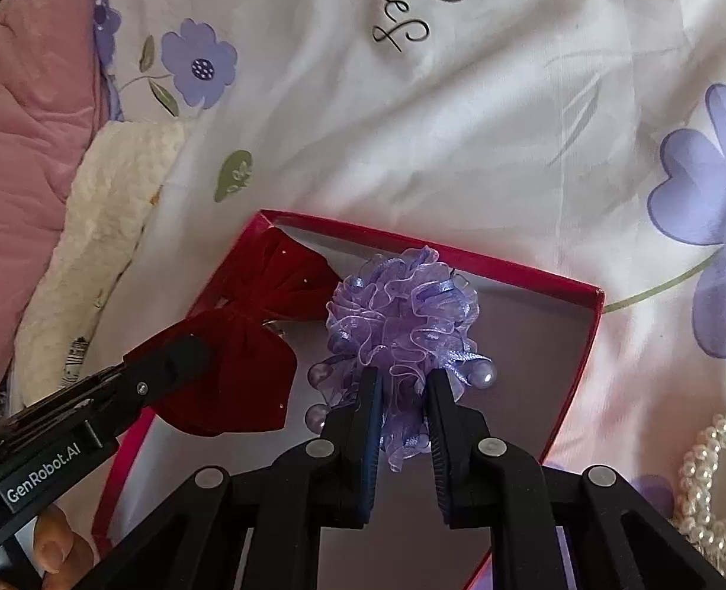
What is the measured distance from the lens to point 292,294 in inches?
7.65

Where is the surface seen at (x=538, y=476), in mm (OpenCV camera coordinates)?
(37, 40, 66)

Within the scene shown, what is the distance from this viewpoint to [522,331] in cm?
14.0

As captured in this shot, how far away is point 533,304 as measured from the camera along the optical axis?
139 millimetres

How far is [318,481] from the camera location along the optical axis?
0.074 m

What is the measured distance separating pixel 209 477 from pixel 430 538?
94mm

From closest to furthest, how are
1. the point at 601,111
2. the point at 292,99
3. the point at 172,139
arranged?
the point at 601,111, the point at 292,99, the point at 172,139

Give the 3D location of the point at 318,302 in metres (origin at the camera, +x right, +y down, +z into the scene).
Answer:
(-0.024, 0.004, 0.192)

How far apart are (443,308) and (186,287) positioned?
0.794ft

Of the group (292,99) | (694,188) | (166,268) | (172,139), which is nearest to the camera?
(694,188)

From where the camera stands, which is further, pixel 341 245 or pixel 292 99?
pixel 292 99

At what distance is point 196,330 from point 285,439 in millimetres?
70

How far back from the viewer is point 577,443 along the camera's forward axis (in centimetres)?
11.7

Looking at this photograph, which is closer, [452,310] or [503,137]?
[452,310]

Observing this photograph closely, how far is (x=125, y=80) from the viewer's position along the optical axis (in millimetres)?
416

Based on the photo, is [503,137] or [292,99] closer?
[503,137]

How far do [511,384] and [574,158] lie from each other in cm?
11.6

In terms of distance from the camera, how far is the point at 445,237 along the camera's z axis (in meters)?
0.174

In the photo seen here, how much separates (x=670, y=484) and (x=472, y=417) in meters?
0.095

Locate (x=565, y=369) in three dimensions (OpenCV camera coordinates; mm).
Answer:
(77, 30, 123)

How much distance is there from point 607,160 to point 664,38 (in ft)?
0.349

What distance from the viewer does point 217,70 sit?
36.6 centimetres

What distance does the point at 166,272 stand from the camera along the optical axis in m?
0.319
